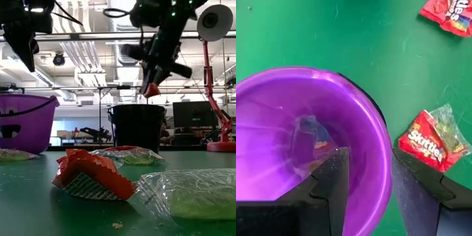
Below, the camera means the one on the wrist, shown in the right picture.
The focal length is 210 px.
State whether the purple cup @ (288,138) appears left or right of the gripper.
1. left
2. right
1
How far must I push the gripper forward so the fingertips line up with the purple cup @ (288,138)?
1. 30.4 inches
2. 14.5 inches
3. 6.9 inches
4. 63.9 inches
3
